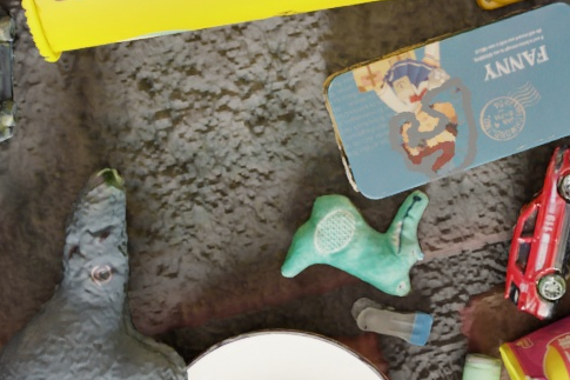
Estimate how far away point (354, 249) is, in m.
0.720
